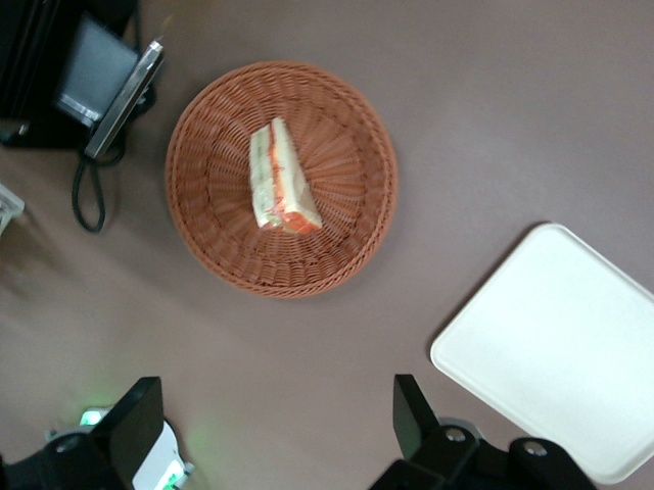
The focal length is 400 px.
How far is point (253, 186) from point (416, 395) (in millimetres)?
374

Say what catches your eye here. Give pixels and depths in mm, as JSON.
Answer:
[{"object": "tray", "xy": [556, 348], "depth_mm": 577}, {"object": "basket", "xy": [204, 123], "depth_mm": 504}, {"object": "sandwich", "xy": [278, 181], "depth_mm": 449}]

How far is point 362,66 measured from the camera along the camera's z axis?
511 mm

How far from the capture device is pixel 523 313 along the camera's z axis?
0.569 metres

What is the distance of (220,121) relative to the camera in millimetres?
518

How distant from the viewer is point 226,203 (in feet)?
1.814

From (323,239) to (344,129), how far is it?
151 mm

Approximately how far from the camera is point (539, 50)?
0.491 metres

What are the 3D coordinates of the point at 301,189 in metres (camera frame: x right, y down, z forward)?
(-0.034, -0.074, 0.482)

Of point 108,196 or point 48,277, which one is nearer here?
point 108,196

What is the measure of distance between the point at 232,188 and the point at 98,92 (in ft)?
0.663

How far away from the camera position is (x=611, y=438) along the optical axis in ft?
1.984

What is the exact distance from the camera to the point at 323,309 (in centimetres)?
59.3

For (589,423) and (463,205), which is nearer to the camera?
(463,205)

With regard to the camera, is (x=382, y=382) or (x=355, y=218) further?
(x=382, y=382)

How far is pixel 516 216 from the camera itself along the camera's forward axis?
0.540m

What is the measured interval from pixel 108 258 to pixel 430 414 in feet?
1.992

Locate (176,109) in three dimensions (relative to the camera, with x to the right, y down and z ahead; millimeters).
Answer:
(-211, -193, 541)
